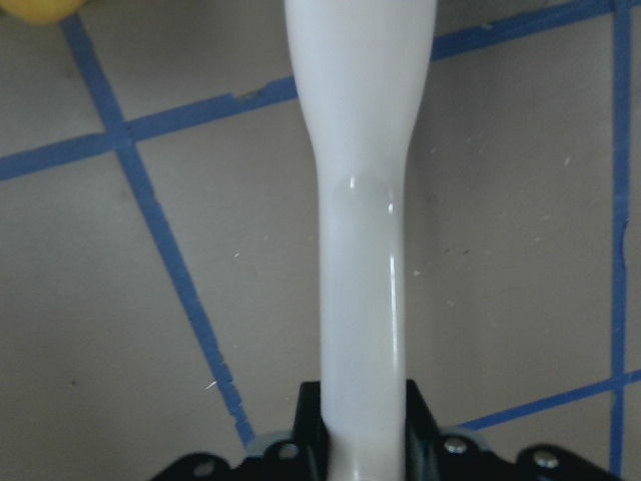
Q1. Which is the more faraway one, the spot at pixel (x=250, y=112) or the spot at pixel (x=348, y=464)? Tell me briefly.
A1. The spot at pixel (x=250, y=112) sits farther back.

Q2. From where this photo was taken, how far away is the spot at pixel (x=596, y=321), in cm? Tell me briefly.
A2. The spot at pixel (x=596, y=321) sits about 28.9 cm away.

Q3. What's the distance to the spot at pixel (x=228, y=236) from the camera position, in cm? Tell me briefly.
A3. Close to 23.4 cm.

